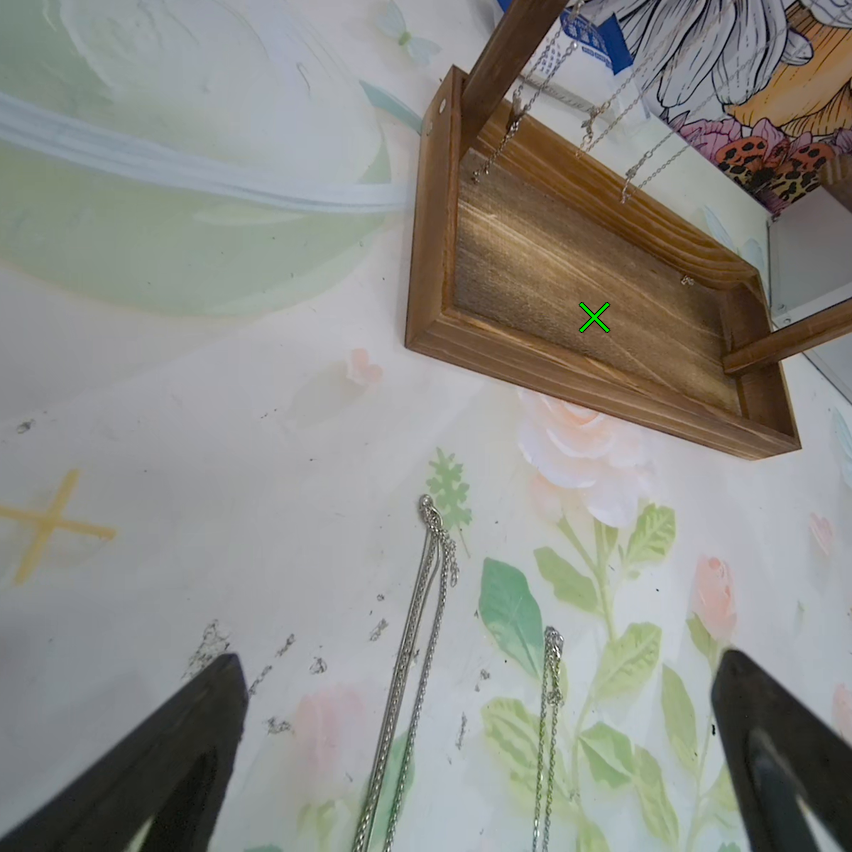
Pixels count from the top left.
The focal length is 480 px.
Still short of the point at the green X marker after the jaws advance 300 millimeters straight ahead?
nope
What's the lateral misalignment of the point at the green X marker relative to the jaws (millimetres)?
right by 73 millimeters
